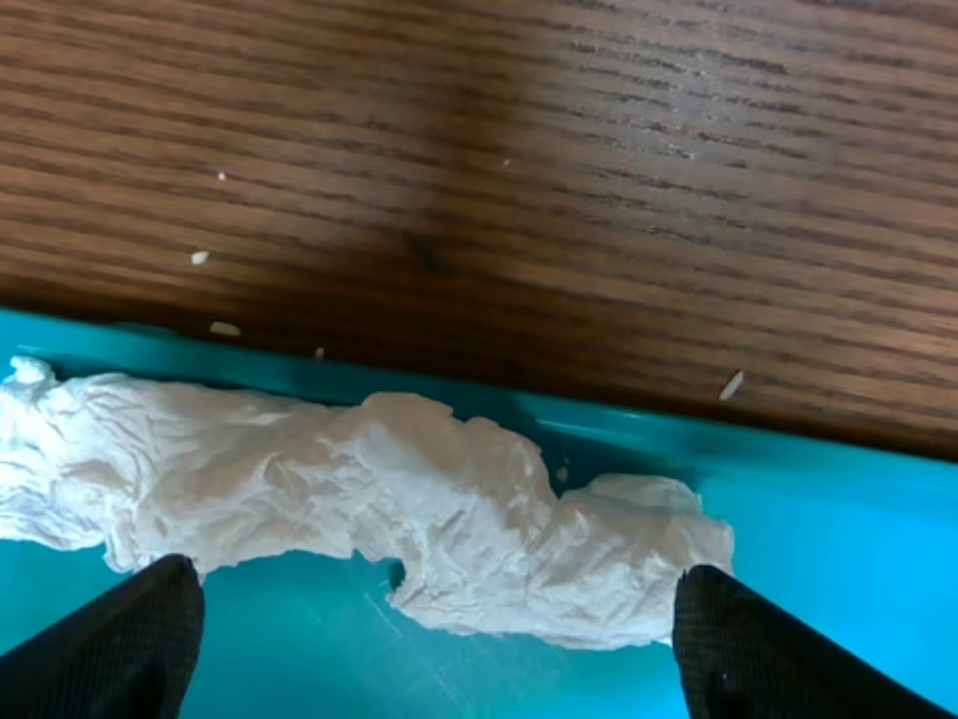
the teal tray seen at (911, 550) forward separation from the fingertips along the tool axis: 2.5 cm.
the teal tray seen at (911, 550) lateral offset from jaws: 9.1 cm right.
